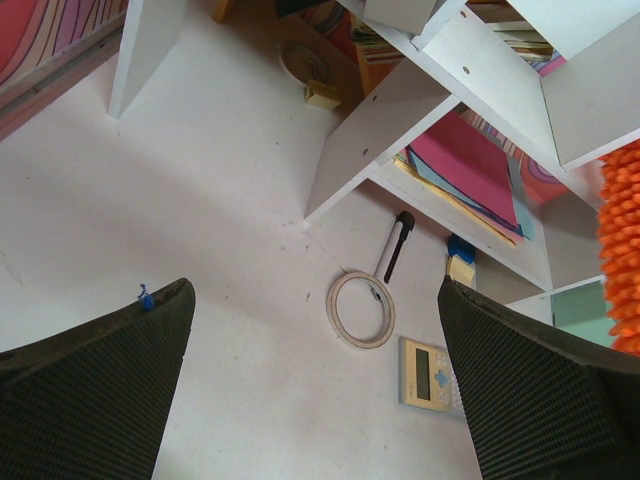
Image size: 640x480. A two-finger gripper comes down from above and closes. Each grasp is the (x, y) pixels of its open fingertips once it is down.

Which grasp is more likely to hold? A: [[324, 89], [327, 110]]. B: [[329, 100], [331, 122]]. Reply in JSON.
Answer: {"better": "A", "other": "finger_hits_object"}

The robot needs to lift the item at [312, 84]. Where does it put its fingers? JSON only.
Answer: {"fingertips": [[302, 80], [339, 110]]}

